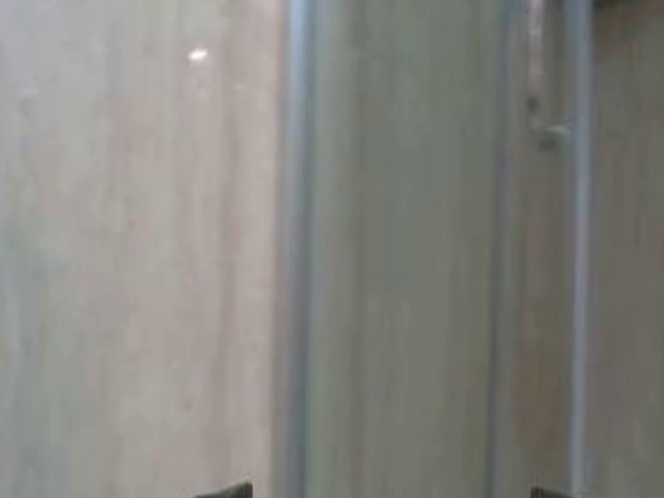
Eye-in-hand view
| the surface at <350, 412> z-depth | 99.9 centimetres |
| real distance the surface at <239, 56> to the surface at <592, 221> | 91.1 centimetres |
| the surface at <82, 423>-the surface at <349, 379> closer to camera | the surface at <82, 423> |
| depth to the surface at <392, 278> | 107.0 centimetres |
